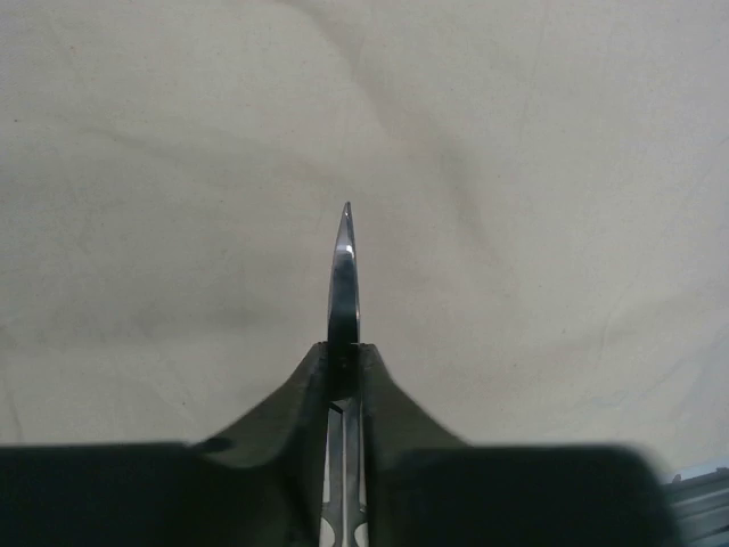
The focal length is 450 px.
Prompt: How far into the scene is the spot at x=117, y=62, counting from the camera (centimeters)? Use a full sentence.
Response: Along the camera's viewing axis, the spot at x=117, y=62 is 15.8 cm out.

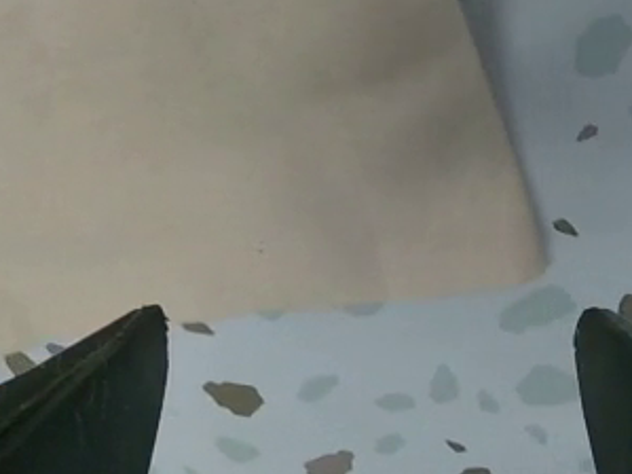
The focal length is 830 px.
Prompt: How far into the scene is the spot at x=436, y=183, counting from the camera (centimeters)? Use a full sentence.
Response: Along the camera's viewing axis, the spot at x=436, y=183 is 19.9 cm out.

